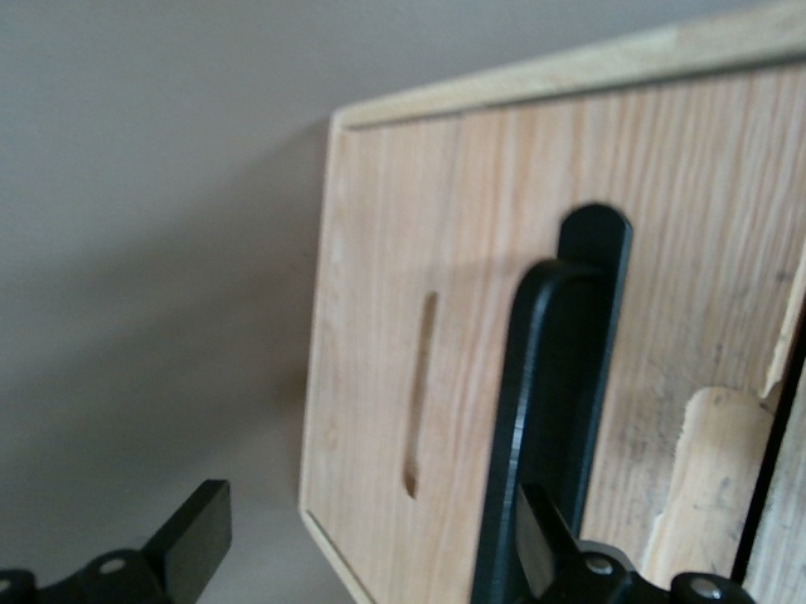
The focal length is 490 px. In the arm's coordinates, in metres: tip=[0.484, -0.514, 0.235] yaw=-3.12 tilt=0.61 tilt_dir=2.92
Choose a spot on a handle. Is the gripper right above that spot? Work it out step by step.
Handle: pixel (556, 376)
Where the gripper would land: (202, 303)
Gap right in the picture: about 0.063 m
Gap up in the picture: about 0.024 m (as if seen from straight overhead; perspective puts the point's pixel below the landing spot)
Picture right, in the arm's axes = (cos(yaw), sin(yaw)) = (cos(-3.12), sin(-3.12)) = (-1.000, -0.022)
Picture up, in the arm's axes = (-sin(yaw), cos(yaw)) = (0.022, -1.000)
Move = gap right * picture right + gap up * picture up = 0.063 * (-1.000, -0.022) + 0.024 * (0.022, -1.000) = (-0.062, -0.025) m
Target = tip + move = (0.484, -0.514) + (-0.062, -0.025) = (0.422, -0.539) m
Distance to move = sqrt((-0.062)^2 + (-0.025)^2) = 0.067 m
Lined up (within 0.02 m)? 0.067 >= 0.02, so no
